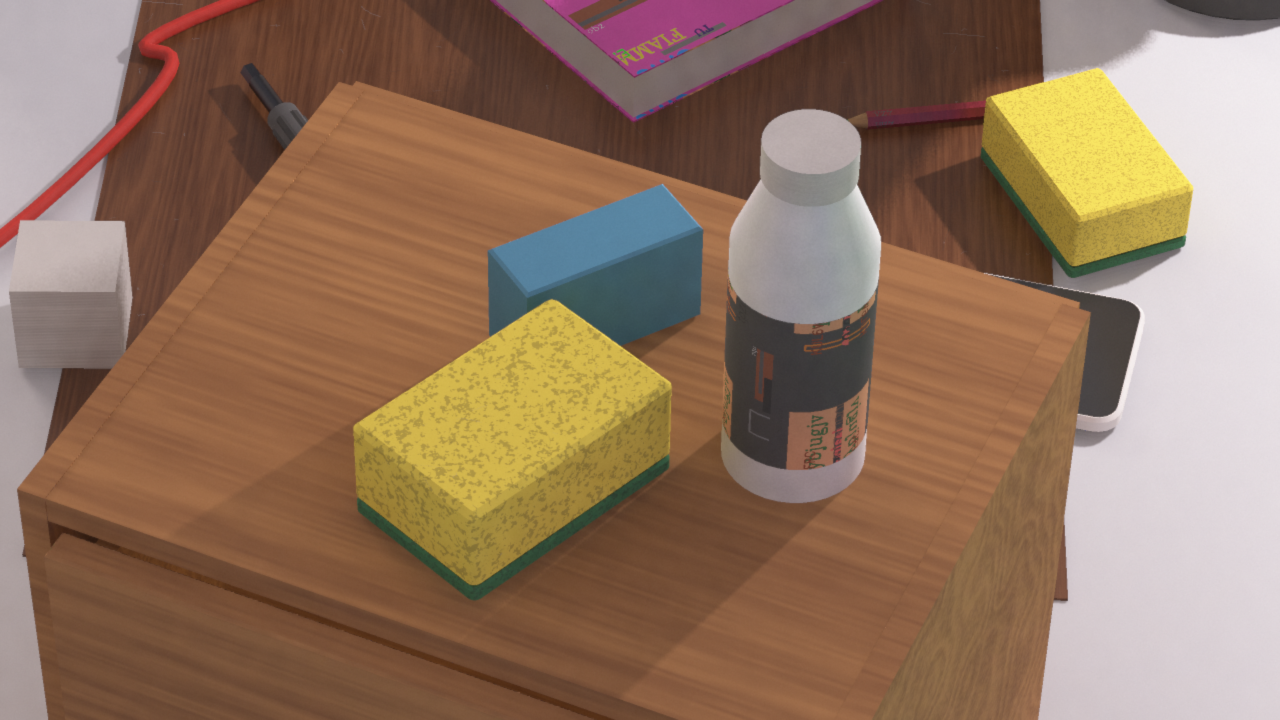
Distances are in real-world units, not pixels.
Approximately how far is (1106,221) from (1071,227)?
0.015 metres

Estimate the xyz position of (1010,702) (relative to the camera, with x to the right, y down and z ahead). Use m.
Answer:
(0.132, 0.122, 1.407)

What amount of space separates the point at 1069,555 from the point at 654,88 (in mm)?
320

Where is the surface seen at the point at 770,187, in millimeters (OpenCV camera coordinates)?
(39, -52, 1187)

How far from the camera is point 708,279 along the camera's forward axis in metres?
1.337

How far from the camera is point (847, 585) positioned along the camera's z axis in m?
1.236

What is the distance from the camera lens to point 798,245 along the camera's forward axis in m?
1.192

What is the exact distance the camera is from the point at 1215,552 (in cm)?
158.5

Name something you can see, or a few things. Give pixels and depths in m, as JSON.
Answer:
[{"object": "block", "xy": [605, 268], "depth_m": 1.283}]

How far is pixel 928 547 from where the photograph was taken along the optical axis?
1.248 meters

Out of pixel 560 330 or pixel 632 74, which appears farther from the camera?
pixel 632 74

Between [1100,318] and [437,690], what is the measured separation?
1.750 ft

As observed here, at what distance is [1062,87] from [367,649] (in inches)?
24.10

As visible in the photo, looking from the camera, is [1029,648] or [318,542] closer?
[318,542]

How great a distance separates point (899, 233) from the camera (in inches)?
67.65

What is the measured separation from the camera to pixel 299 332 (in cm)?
131.5

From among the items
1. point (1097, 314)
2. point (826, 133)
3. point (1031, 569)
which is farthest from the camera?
point (1097, 314)

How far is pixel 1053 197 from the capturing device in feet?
5.545
